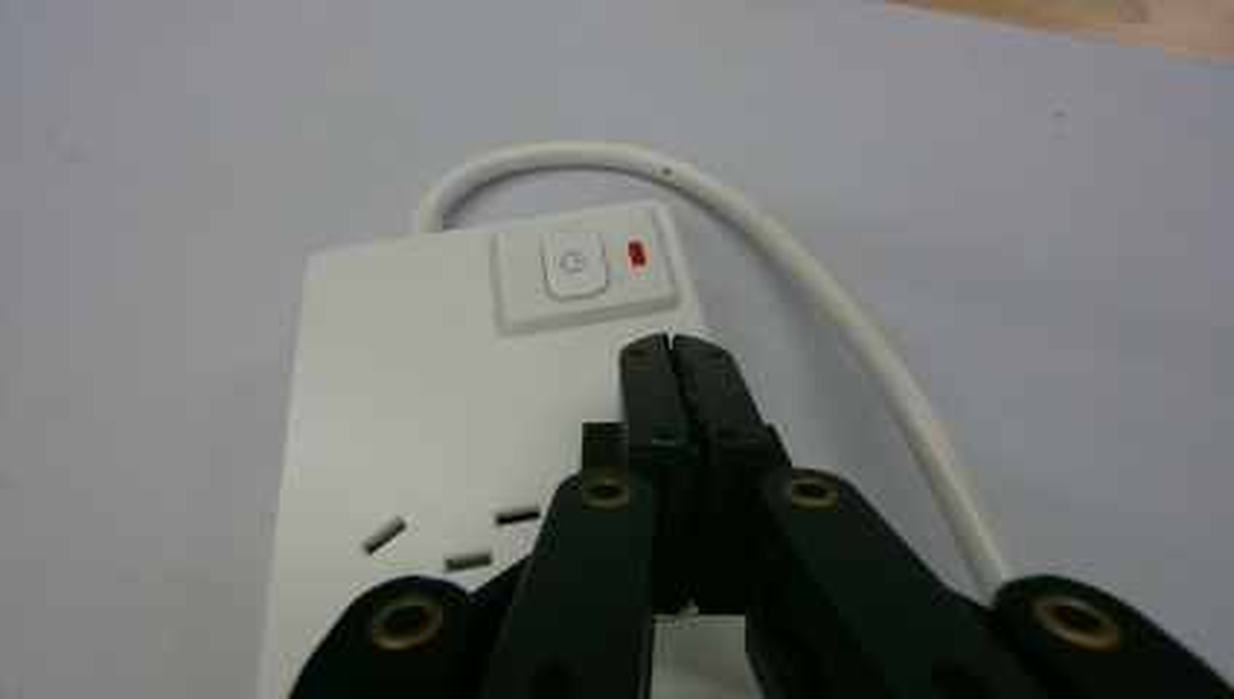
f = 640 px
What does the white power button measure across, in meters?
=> 0.013 meters.
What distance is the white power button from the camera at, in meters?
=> 0.133 meters.
